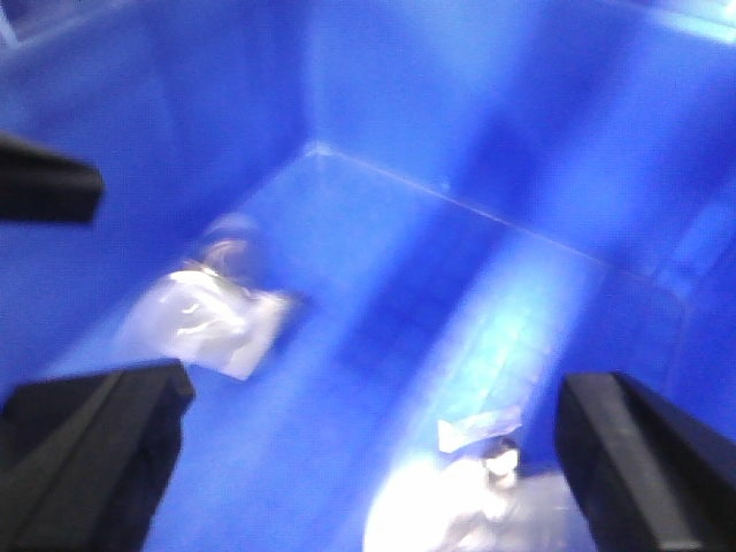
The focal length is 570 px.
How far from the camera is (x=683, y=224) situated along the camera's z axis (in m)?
0.341

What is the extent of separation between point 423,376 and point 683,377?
140 mm

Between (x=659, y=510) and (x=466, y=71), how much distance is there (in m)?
0.305

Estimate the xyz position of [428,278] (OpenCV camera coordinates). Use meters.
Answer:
(0.041, 0.015, 0.380)

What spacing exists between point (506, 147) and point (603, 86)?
6.9 centimetres

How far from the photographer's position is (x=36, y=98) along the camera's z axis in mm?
251

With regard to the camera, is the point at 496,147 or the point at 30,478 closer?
the point at 30,478

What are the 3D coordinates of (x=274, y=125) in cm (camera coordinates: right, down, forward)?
(-6.3, -8.9, 38.6)

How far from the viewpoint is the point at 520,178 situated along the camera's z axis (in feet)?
1.217

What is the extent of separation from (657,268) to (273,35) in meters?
0.278

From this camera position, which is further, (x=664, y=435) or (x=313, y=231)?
(x=313, y=231)

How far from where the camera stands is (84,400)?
3.55 inches

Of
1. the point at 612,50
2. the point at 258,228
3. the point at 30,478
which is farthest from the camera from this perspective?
the point at 258,228

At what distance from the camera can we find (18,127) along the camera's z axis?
9.28 inches

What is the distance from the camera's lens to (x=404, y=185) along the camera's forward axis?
416mm

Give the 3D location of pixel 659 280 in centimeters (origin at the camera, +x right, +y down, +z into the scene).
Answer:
(18.4, 1.5, 36.0)

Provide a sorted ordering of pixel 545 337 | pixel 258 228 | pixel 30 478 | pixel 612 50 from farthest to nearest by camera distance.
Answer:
pixel 258 228 > pixel 545 337 > pixel 612 50 > pixel 30 478

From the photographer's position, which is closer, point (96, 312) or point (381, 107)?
point (96, 312)

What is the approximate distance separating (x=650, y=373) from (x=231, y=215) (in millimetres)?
276

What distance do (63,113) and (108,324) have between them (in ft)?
0.405

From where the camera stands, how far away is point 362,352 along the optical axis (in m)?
0.338

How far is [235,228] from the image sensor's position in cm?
39.4

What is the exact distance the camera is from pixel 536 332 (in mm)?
356
